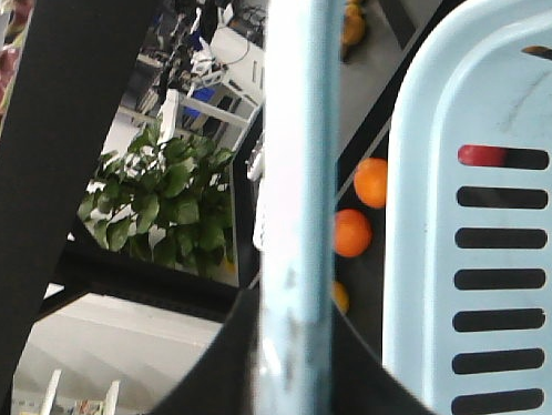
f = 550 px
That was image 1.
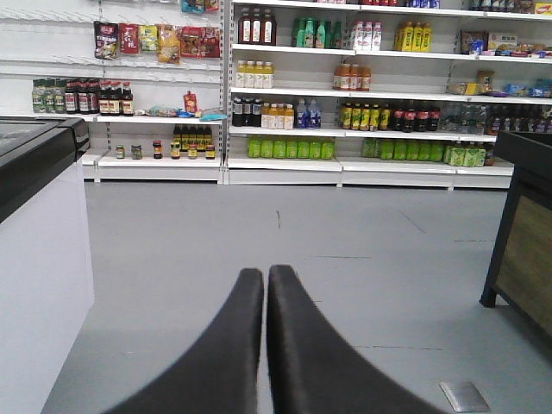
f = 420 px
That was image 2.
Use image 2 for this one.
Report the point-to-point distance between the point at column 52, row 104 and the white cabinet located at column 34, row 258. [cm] 260.8
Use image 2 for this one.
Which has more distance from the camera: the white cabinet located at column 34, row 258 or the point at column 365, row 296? point at column 365, row 296
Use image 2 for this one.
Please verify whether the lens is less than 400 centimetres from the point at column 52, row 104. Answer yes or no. yes
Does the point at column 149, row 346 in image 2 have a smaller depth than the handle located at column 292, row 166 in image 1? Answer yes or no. no
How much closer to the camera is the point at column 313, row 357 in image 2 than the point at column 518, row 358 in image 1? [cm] 15.5
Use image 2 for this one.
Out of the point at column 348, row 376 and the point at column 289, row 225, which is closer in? point at column 348, row 376
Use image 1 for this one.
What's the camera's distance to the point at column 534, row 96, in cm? 21.8
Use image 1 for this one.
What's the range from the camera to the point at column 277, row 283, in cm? 7.8
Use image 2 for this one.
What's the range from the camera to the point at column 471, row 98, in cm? 318.8
